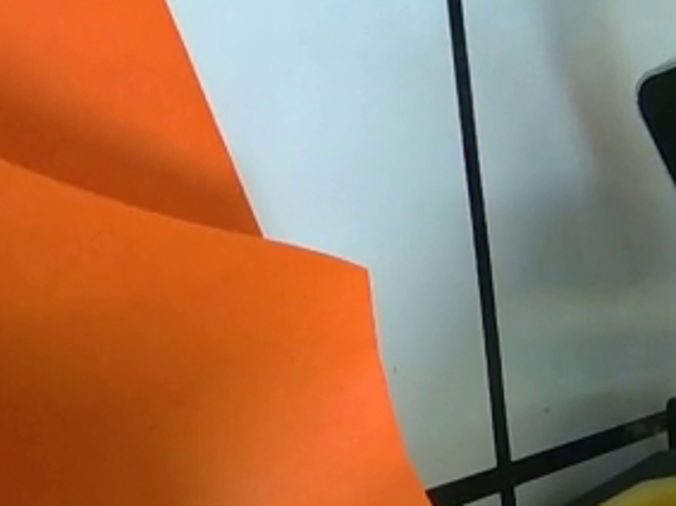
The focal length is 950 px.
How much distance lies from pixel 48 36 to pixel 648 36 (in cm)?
14.3

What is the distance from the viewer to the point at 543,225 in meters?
0.17

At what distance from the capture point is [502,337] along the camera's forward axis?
15.4 cm

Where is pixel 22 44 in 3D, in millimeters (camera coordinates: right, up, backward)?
(-32, 21, -94)

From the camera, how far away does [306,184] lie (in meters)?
0.12

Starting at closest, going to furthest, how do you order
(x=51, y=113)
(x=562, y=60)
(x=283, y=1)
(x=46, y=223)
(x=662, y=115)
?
(x=46, y=223)
(x=51, y=113)
(x=283, y=1)
(x=662, y=115)
(x=562, y=60)

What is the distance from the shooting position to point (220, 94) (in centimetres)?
11.6

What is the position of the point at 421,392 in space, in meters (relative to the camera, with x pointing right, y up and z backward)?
(0.012, -0.020, -0.138)

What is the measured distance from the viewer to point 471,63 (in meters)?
0.16

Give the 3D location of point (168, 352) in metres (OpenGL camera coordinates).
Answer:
(-0.015, -0.009, -0.083)

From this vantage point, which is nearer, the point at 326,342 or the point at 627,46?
the point at 326,342

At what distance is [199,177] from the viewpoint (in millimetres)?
110

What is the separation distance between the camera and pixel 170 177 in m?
0.11

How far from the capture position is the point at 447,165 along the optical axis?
5.82 inches

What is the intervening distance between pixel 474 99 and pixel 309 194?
4.3 cm

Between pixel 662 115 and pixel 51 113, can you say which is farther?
pixel 662 115

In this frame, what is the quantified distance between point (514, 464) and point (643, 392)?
0.04 m

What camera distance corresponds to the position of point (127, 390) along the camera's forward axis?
0.267 feet

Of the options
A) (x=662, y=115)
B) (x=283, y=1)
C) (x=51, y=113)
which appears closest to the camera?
(x=51, y=113)

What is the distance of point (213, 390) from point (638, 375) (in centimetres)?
12.1

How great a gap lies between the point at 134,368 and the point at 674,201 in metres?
0.15

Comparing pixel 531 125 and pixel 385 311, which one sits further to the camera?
pixel 531 125

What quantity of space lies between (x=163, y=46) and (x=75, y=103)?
0.047 feet
